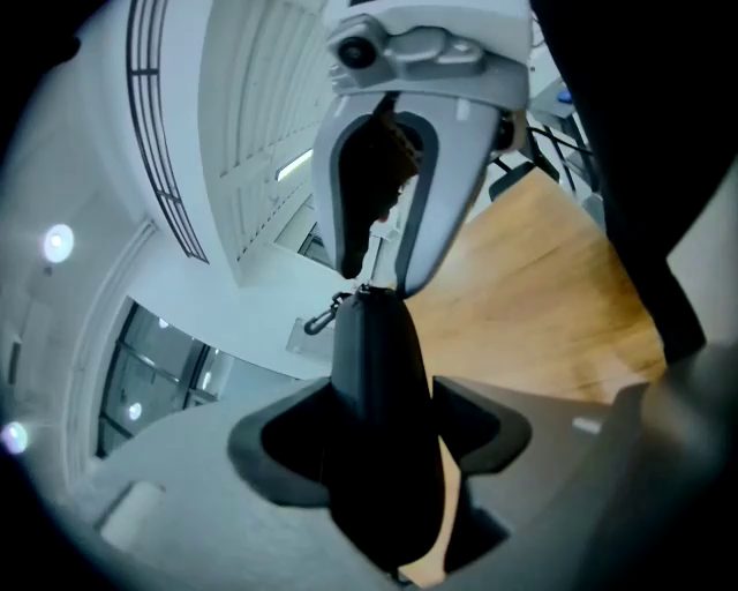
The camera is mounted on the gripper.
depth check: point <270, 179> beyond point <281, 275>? no
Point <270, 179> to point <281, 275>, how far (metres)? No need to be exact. 1.7 m
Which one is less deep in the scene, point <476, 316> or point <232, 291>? point <476, 316>
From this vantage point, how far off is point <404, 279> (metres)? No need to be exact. 0.1 m
